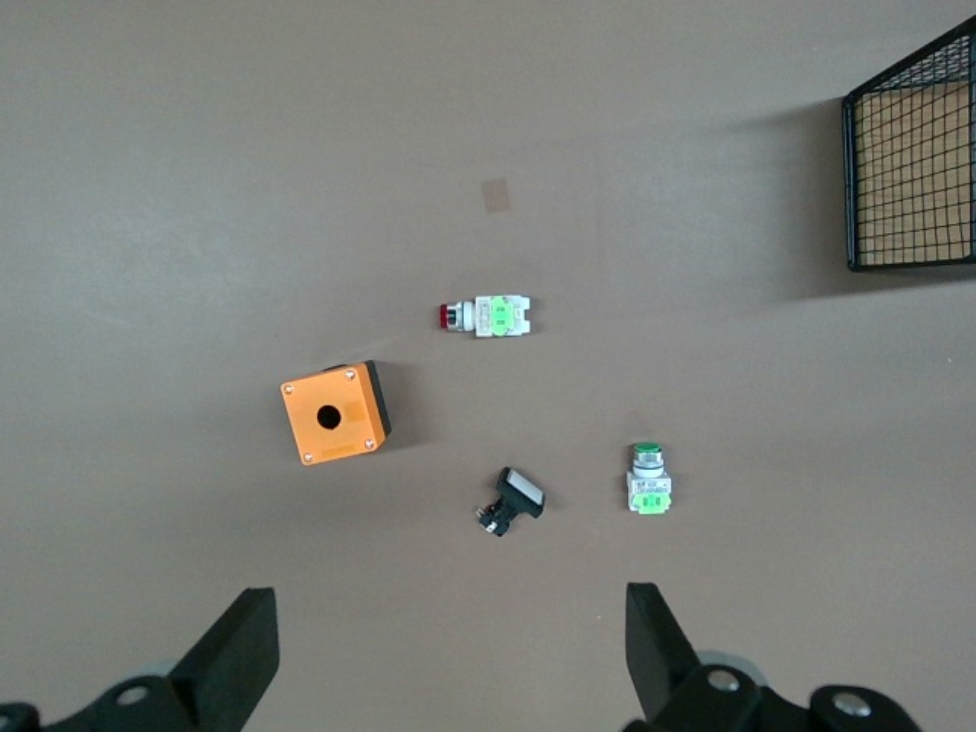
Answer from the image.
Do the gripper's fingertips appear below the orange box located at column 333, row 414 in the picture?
yes
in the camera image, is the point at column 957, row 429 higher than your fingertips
yes
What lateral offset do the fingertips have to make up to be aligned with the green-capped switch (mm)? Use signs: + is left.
-156
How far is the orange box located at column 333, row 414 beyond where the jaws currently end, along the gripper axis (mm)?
366
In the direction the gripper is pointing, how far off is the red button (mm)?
382
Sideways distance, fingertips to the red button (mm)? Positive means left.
-7
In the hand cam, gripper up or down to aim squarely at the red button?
up
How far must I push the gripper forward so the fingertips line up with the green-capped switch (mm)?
385
